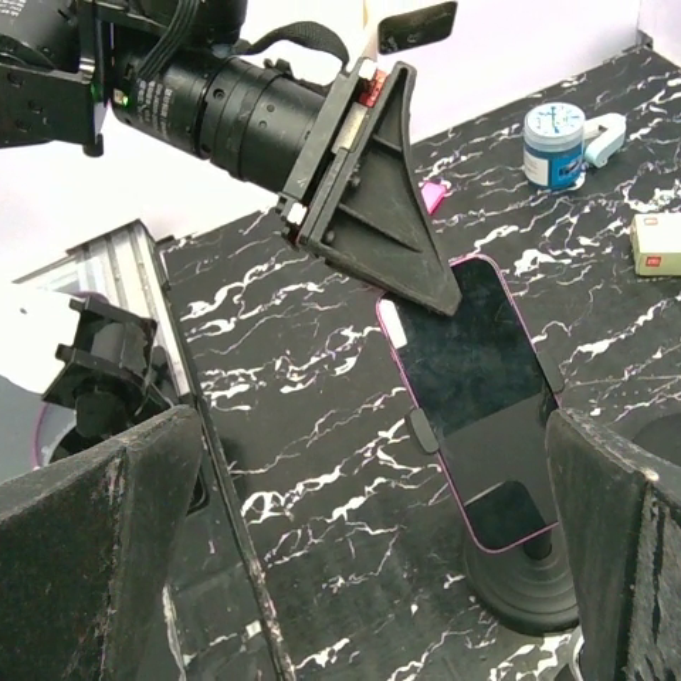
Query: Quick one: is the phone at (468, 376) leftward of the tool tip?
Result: No
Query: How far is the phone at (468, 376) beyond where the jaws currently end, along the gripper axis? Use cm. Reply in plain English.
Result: The approach-axis offset between the TCP and the phone at (468, 376) is 11.1cm.
